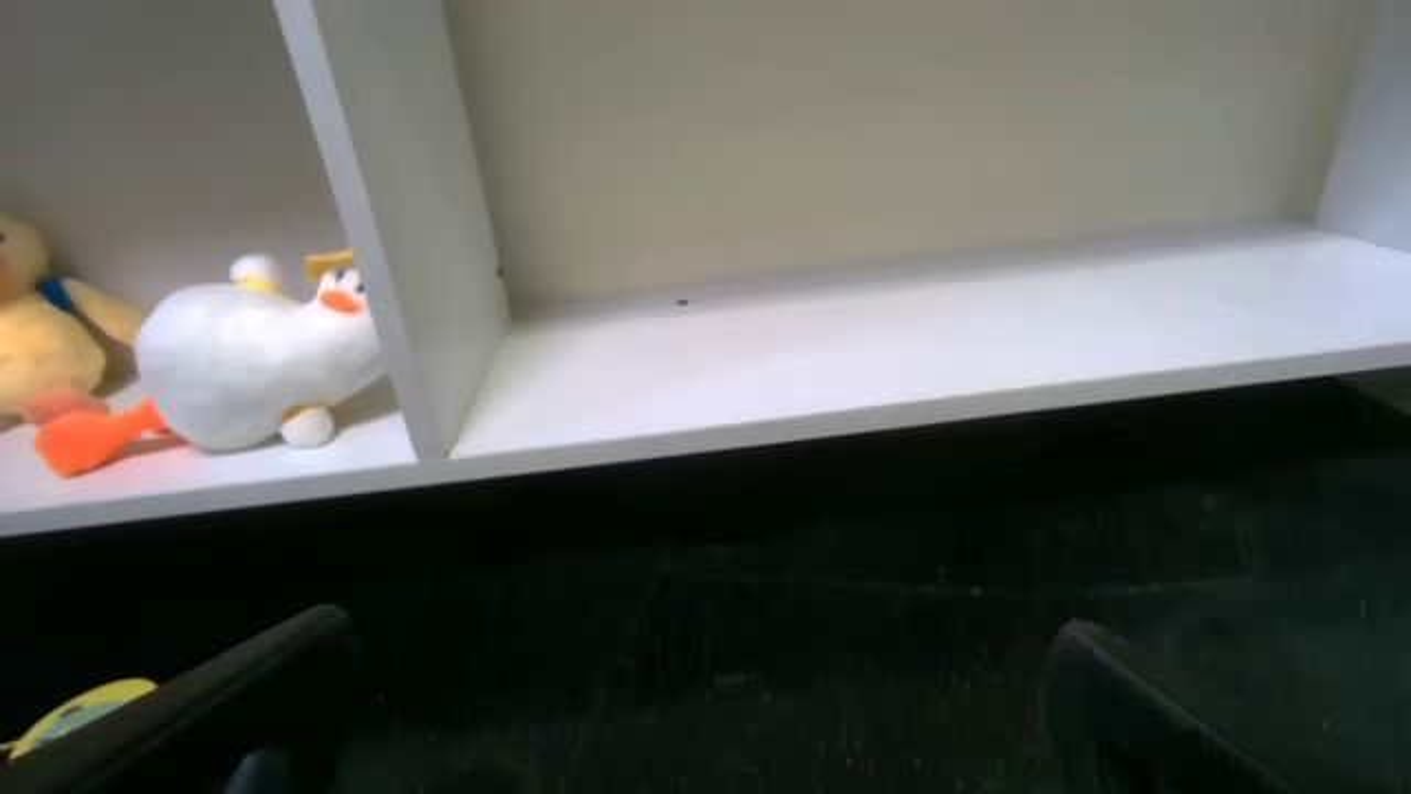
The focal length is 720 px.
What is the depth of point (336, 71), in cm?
24.9
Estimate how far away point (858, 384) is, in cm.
33.1
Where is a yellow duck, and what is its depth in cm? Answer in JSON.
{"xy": [40, 316], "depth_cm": 38.0}
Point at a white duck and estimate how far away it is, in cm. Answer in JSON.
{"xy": [245, 360], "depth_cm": 31.4}
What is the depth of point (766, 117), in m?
0.441
